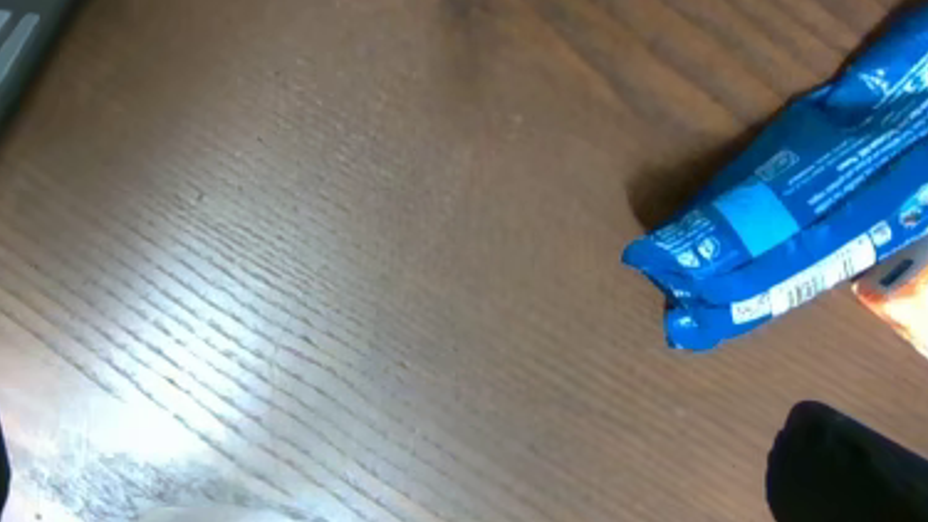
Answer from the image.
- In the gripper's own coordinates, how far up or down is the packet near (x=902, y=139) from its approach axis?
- down by 1.3 inches
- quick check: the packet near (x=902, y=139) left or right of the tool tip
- right
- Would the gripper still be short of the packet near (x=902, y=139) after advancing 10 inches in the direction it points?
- no
